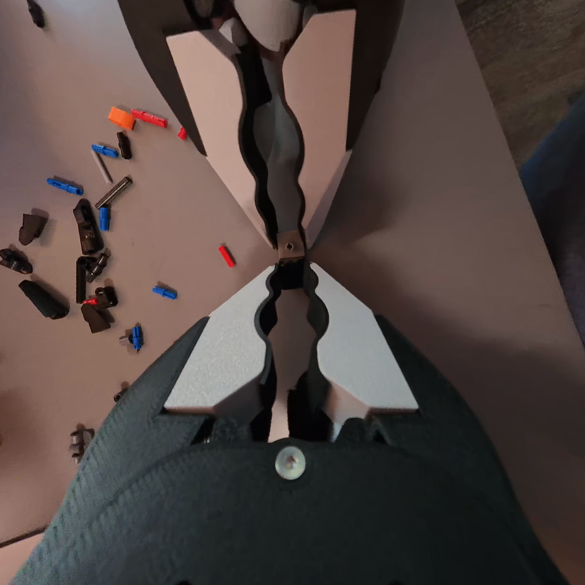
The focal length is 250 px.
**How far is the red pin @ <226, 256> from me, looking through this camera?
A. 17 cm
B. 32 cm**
A

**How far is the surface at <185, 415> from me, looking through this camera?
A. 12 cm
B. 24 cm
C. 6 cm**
C

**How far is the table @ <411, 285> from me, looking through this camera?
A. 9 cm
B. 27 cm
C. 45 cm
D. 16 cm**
D

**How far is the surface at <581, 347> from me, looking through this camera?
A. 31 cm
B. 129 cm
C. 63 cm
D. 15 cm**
D

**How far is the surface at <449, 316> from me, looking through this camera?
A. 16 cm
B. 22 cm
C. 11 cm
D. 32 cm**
A

